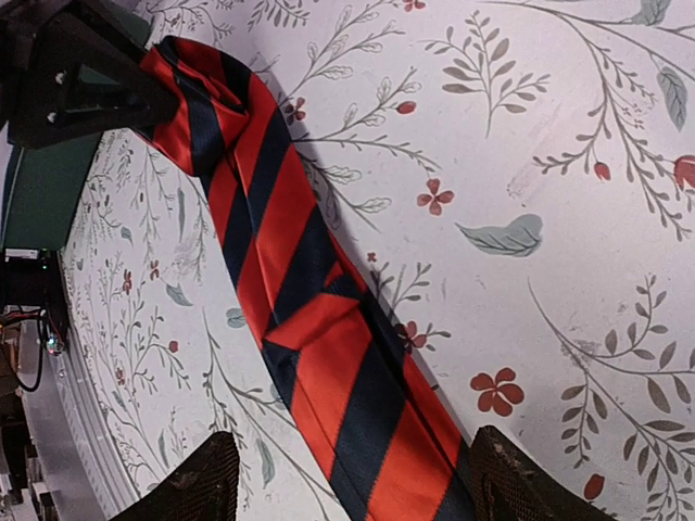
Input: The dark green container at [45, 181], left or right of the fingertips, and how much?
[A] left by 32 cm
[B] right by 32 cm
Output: A
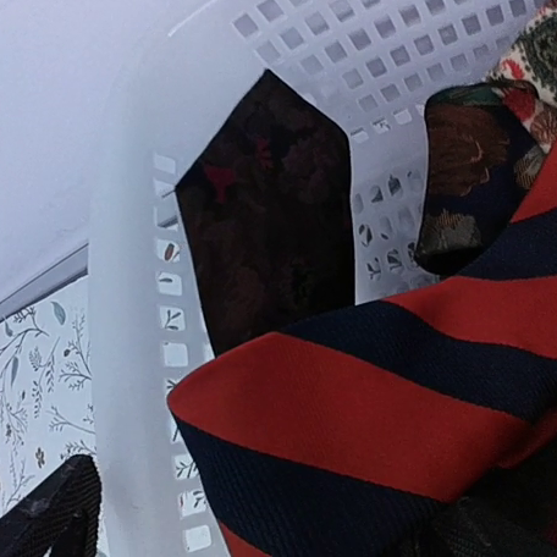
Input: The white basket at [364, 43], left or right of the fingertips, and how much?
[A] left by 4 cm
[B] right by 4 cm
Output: B
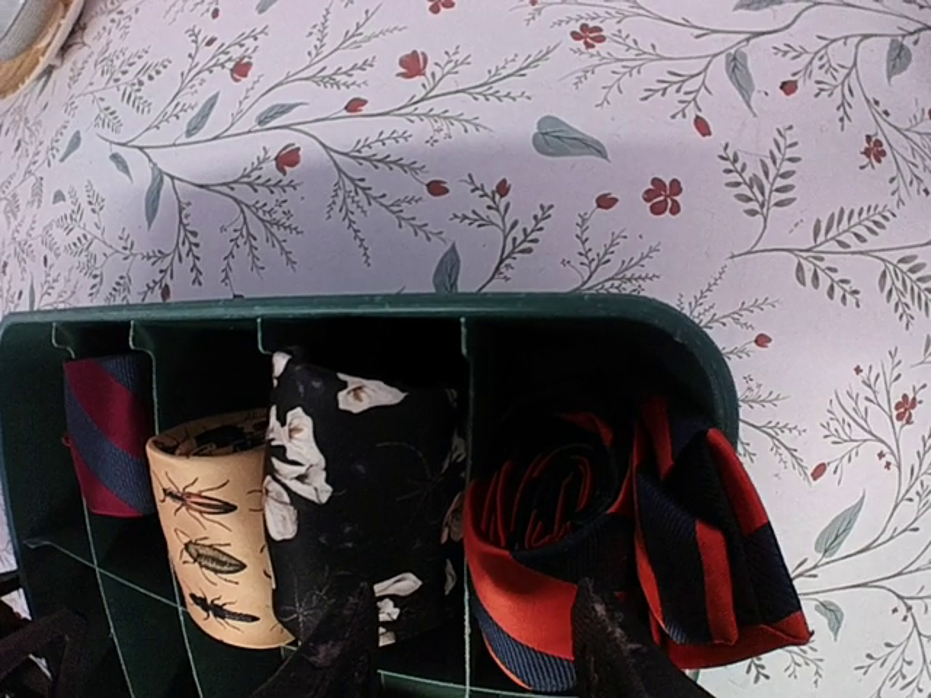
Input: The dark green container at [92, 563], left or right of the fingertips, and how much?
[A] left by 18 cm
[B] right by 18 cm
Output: A
